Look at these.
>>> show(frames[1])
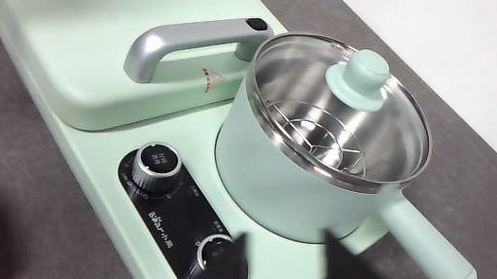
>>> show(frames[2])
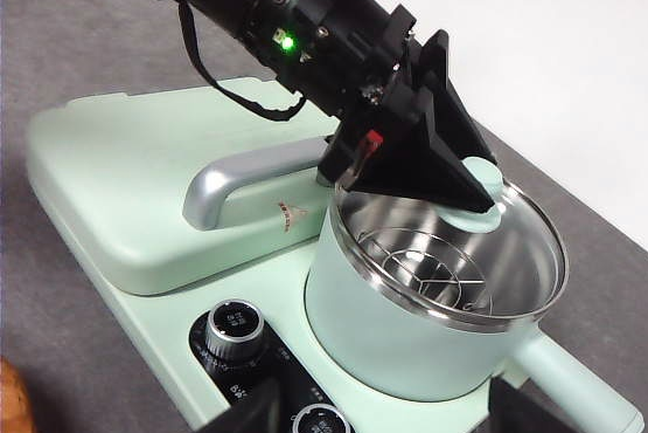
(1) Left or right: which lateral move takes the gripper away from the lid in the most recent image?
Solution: left
